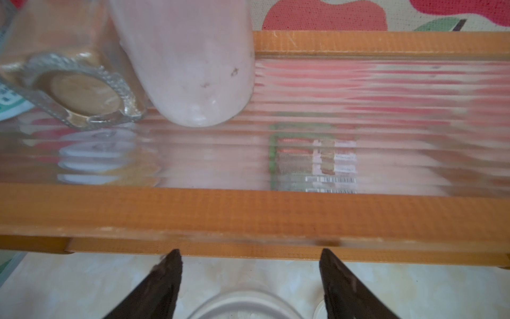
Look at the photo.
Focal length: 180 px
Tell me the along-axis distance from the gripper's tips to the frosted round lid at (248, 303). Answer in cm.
3.9 cm
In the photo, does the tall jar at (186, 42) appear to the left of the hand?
yep
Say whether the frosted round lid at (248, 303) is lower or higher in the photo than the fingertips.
lower
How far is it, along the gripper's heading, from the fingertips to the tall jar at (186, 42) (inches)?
0.8 in
